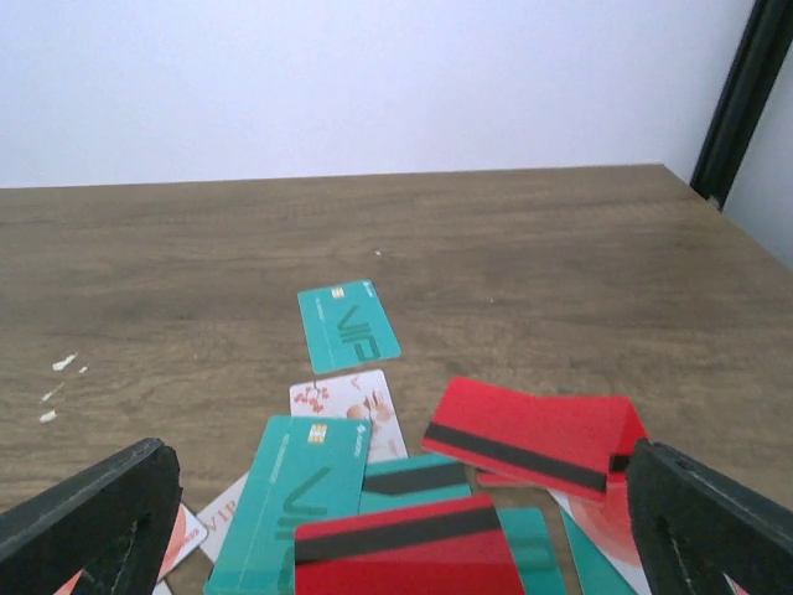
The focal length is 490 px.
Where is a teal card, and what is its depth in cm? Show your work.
Position in the image: (348, 325)
Edge pixels: (305, 334), (387, 315)
Span in pixels = √((387 - 305)² + (334 - 315)²) = 84 px
True span ≈ 5.5 cm
Depth = focal length · true span / span in pixels = 490 · 5.5 / 84 = 32.1 cm
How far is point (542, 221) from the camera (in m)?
0.423
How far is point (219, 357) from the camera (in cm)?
29.8
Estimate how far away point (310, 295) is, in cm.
34.7
